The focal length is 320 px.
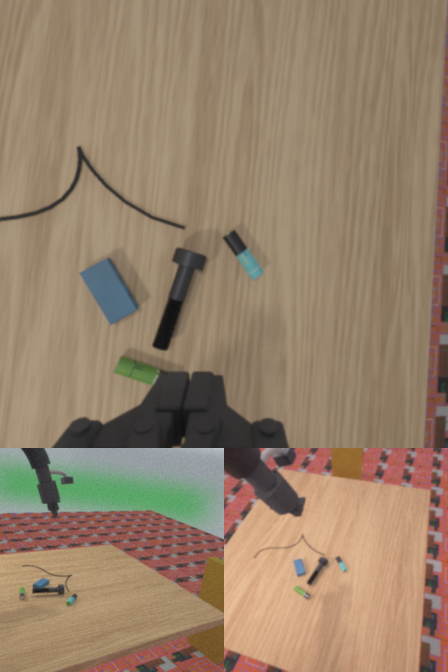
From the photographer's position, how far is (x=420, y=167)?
469 millimetres

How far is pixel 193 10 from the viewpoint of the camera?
41.8 centimetres

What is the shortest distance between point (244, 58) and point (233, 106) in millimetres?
68

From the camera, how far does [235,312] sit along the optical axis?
399mm

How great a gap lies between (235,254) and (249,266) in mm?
23

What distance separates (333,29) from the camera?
45.6cm

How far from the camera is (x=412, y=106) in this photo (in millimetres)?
474

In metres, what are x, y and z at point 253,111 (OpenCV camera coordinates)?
(0.041, -0.148, 0.423)

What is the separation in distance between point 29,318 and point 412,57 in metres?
0.63

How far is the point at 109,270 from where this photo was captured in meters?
0.36

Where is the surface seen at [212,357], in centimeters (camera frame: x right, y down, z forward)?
(-1.3, 16.5, 38.9)

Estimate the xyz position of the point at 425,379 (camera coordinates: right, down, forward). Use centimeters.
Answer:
(30.0, 23.2, 44.5)

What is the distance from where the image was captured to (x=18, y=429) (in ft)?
1.14

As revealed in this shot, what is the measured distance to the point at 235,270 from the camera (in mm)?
403

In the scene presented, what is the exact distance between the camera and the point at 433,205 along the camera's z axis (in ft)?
1.54
